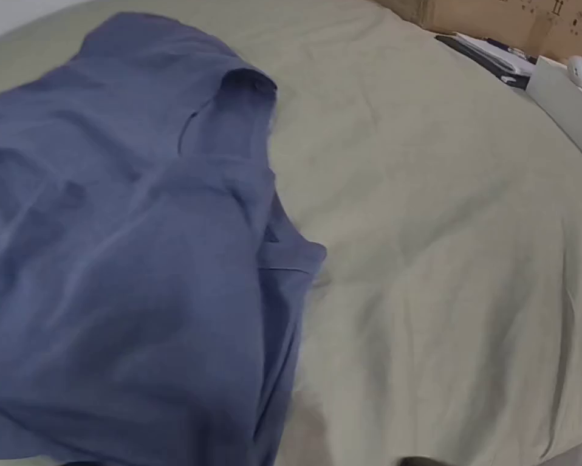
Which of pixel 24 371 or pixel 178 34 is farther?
pixel 178 34

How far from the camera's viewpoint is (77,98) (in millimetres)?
320

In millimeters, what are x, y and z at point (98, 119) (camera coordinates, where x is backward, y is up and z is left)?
(-284, 115, 173)

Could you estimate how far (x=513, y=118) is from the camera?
0.344 metres

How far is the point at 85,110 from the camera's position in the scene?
29.8 cm

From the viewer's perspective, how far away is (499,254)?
209 millimetres

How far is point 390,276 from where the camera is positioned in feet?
0.617

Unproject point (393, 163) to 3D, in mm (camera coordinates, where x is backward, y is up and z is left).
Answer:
(-255, 54, -77)

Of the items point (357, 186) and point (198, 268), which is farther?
point (357, 186)

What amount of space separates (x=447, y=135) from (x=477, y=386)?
0.724ft

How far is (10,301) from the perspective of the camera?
154 millimetres

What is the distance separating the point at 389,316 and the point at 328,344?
0.036 meters

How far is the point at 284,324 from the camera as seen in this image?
0.158 metres

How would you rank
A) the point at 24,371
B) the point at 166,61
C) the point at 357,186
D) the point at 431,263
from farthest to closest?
the point at 166,61 > the point at 357,186 > the point at 431,263 > the point at 24,371

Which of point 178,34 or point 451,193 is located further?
point 178,34

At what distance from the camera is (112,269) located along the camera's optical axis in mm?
165

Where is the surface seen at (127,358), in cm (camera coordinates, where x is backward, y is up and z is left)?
(-16.2, -6.5, 8.8)

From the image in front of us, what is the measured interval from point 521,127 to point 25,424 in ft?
1.673

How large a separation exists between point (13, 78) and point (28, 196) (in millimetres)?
376

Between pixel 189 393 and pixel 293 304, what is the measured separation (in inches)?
2.81

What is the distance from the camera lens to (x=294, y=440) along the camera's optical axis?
0.430 ft

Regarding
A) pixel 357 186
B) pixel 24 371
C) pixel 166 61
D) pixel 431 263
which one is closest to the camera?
pixel 24 371

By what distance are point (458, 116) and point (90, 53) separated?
437mm
